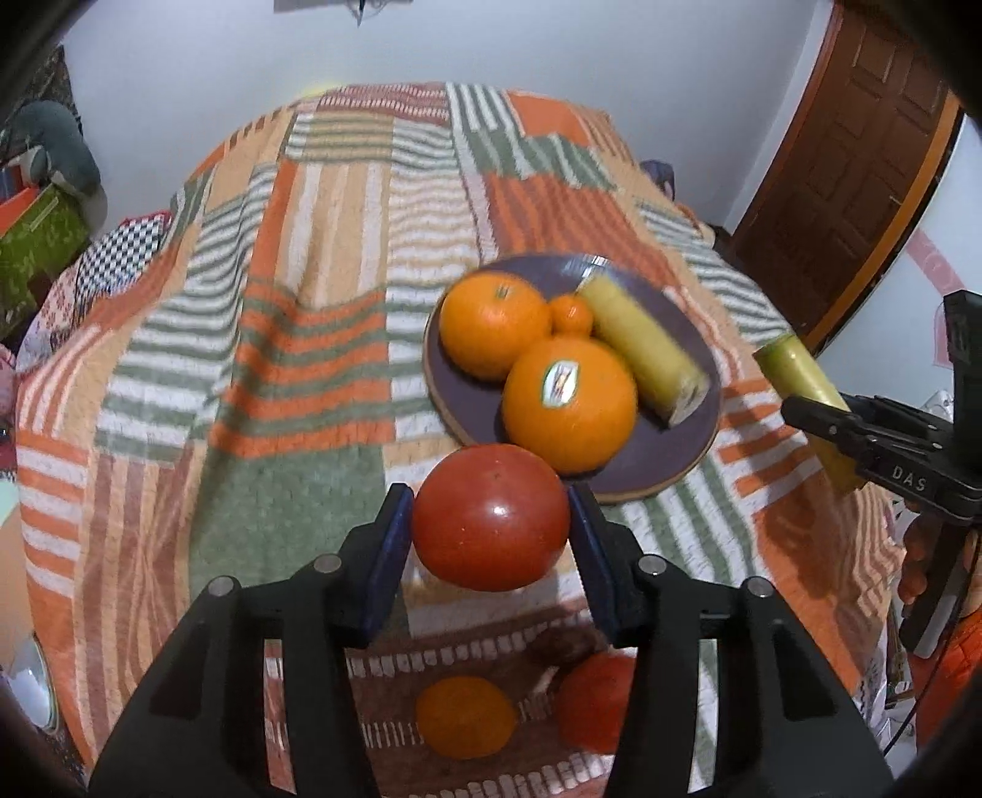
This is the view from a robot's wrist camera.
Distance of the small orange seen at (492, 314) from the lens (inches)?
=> About 7.6 in from the camera.
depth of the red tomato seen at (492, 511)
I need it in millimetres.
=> About 96 mm.
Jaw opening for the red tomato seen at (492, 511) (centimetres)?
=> My estimate is 4.5 cm.
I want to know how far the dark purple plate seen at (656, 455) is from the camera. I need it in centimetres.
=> I'd say 19.8 cm.
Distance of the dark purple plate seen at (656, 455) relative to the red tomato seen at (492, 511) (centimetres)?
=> Looks like 13.8 cm.
